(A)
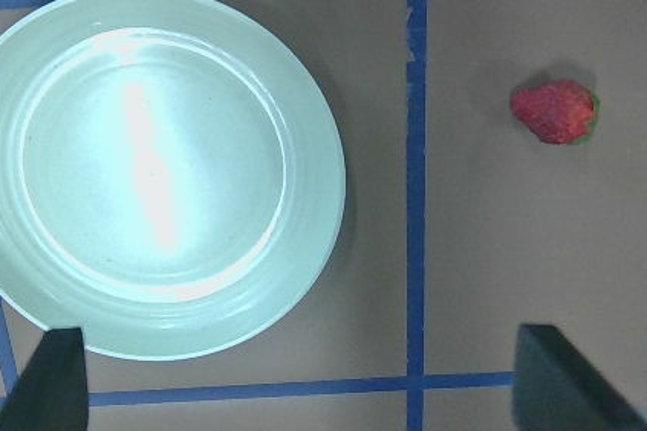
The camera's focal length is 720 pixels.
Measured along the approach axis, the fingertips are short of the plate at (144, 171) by 211 millimetres.
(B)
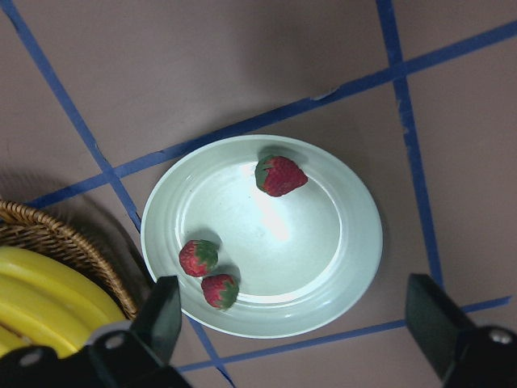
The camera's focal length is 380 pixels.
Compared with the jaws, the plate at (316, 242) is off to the right.
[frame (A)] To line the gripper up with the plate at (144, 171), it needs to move 69 millimetres to the left.
